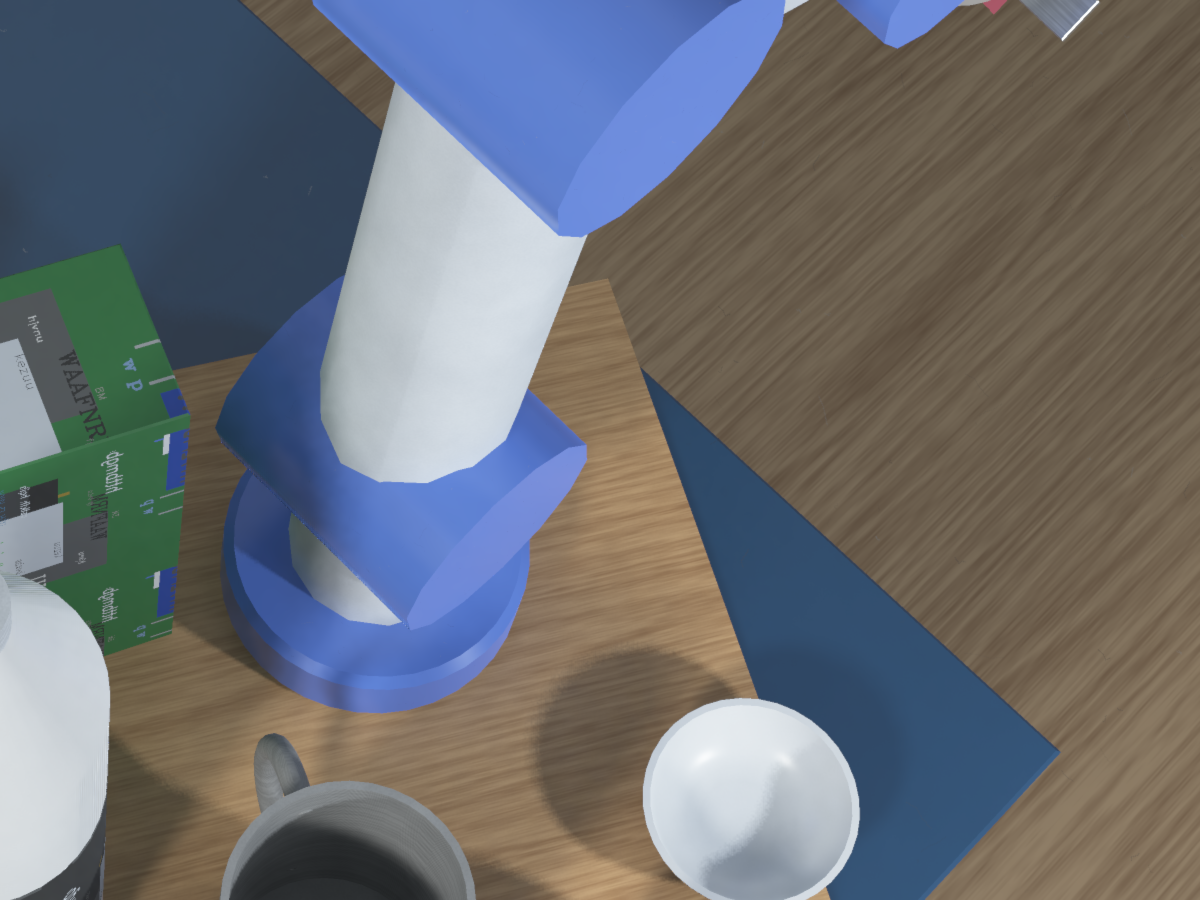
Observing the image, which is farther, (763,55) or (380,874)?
(380,874)

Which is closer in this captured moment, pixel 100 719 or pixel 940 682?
pixel 100 719

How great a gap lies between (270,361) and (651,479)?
0.786 feet

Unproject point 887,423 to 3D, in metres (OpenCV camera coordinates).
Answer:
(0.206, -0.019, 2.062)

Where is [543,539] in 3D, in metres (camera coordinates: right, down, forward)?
(-0.024, 0.037, 1.202)

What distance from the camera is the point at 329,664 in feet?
3.692

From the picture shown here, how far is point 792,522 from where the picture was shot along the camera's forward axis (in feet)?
4.028

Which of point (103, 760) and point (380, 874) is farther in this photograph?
point (380, 874)

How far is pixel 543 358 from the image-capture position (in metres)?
1.238

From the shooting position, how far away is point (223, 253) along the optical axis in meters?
1.237

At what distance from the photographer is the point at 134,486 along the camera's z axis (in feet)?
3.312

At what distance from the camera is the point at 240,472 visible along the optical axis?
1.192 m

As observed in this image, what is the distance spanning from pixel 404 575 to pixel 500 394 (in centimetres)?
9.0

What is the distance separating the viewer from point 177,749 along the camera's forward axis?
3.731 feet

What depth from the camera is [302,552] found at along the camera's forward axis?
1.119 m

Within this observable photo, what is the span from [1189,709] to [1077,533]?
0.147m

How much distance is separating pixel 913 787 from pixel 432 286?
15.06 inches
